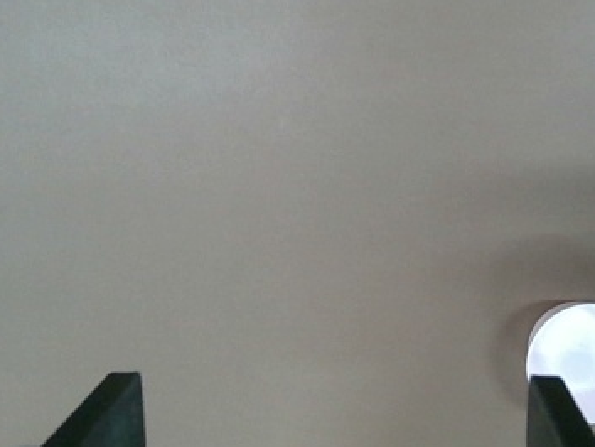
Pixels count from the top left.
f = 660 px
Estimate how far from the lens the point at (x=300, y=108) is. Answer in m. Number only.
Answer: 0.627
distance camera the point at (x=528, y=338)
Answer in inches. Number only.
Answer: 25.2
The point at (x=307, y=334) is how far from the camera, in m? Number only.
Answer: 0.666
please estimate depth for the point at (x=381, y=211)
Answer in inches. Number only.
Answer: 25.0
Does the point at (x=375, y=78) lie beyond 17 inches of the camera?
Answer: Yep
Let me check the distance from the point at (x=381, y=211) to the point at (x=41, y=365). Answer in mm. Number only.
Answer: 378
